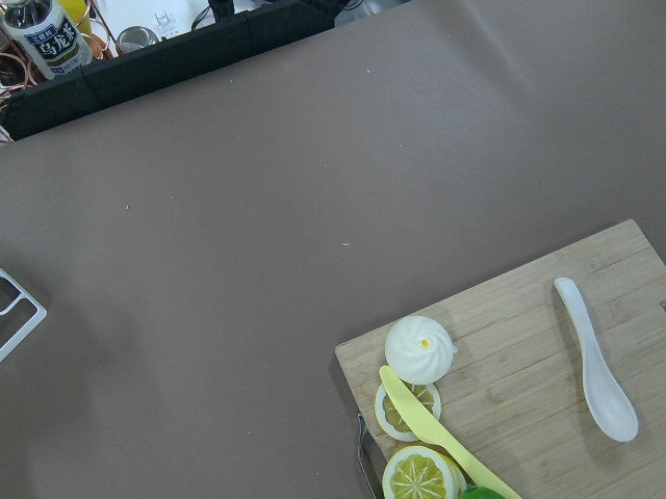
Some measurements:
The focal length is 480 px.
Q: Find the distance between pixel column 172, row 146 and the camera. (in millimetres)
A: Estimated at 534 millimetres.
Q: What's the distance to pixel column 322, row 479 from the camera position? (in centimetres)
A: Roughly 42.0 centimetres.
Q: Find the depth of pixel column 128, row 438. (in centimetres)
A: Maybe 43.1 centimetres.
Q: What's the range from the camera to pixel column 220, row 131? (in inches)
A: Approximately 21.3 inches.
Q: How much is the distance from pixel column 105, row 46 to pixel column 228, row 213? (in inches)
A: Close to 11.5 inches.
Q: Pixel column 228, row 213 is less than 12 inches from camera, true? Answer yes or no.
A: no
